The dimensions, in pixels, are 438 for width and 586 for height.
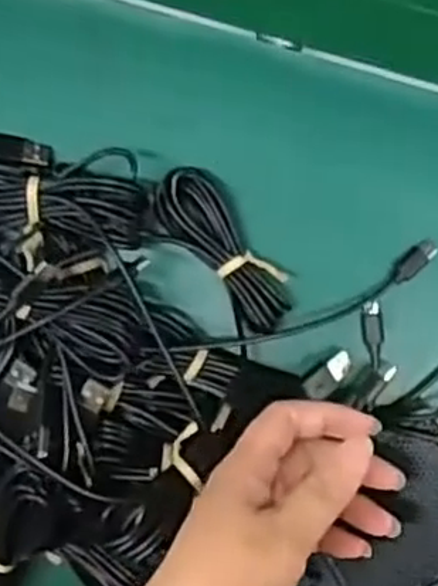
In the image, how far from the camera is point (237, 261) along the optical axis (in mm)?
441

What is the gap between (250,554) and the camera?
1.084 feet

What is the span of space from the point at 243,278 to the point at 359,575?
6.27 inches

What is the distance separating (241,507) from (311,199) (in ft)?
0.623

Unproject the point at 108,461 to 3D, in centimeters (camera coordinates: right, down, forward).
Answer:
(-5.2, 8.0, 42.8)

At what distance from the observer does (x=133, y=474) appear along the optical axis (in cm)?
43.4

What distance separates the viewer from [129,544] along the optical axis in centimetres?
41.1

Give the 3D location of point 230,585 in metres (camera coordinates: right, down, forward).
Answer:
(0.004, 0.108, 0.327)

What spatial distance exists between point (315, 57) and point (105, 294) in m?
0.163

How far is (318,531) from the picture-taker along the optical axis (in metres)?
0.345

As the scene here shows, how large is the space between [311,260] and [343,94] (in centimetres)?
8.5

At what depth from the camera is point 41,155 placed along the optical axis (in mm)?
460

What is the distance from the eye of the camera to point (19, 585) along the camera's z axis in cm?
47.3

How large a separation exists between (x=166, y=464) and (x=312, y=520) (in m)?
0.101

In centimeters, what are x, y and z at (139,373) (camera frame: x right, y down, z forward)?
(-3.7, 3.9, 43.5)

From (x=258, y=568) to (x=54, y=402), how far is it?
0.137m

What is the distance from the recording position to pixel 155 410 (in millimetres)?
444

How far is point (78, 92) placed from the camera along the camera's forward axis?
45.9 cm
